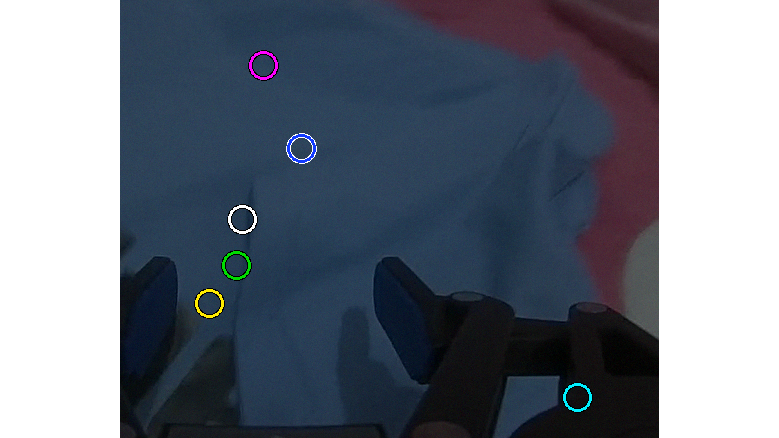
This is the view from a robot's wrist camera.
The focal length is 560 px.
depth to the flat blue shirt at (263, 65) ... 24.3 cm
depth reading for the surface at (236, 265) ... 18.9 cm
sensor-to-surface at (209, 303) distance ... 18.0 cm
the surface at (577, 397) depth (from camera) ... 7.2 cm
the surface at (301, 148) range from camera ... 22.1 cm
